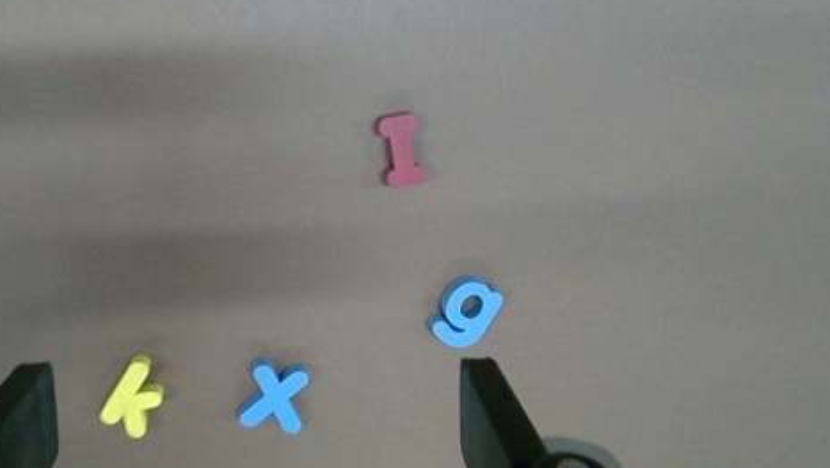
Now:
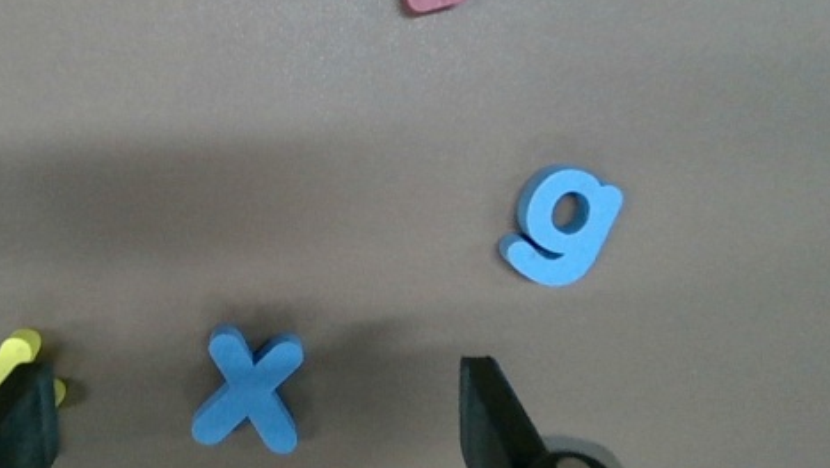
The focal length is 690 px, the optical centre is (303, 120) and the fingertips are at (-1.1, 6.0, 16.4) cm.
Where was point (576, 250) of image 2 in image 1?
[473, 328]
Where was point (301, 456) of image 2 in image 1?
[302, 434]
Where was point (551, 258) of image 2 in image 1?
[457, 332]
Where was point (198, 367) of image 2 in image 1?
[245, 382]
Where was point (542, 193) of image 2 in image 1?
[457, 294]
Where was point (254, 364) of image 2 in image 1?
[279, 382]
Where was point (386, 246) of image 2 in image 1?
[361, 317]
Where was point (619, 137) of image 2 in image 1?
[506, 264]
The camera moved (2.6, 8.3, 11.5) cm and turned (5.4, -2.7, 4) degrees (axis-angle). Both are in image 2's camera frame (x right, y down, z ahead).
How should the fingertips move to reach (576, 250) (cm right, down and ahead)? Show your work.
Match in image 1: (473, 328)
Lens distortion: small
Without the rotation = (473, 328) rotated by (-5.4, 2.7, -4) degrees = (531, 390)
Shift in y = 390 − 250 = 140 px
Pixels from centre = 390 − 120 = 270 px
Depth = (focal length × move down − pixels from centre × move ahead) / shift = (690 × 8.3 − 270 × 11.5) / 140 = (5727 − 3105) / 140 = 2622 / 140 = 18.7 cm
Right of the camera = (x − centre x) × depth / focal length = (576 − 303) × 18.7 / 690 = 7.4 cm
Down from the camera = (y − centre y) × depth / focal length = (250 − 120) × 18.7 / 690 = 3.5 cm
From the fingertips = (right, down, depth) − fingertips = (7.4, 3.5, 18.7) − (-1.1, 6.0, 16.4) = (8.5, -2.5, 2.3) cm
If I closed now, would that point be between the fingertips? no
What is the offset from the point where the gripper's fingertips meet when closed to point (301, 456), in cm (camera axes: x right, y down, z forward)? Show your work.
Match in image 1: (302, 434)
Lens distortion: small
Without the rotation = (302, 434) rotated by (-5.4, 2.7, -4) degrees = (361, 515)
Shift in x = 361 − 301 = 60 px
Pixels from centre = 361 − 303 = 58 px
Depth = (focal length × move right − pixels from centre × move ahead) / shift = (690 × 2.6 − 58 × 11.5) / 60 = (1794 − 667) / 60 = 1127 / 60 = 18.8 cm
Right of the camera = (x − centre x) × depth / focal length = (301 − 303) × 18.8 / 690 = -0.1 cm
Down from the camera = (y − centre y) × depth / focal length = (456 − 120) × 18.8 / 690 = 9.2 cm
From the fingertips = (right, down, depth) − fingertips = (-0.1, 9.2, 18.8) − (-1.1, 6.0, 16.4) = (1.0, 3.2, 2.4) cm
If I closed now, would that point be between the fingertips? no
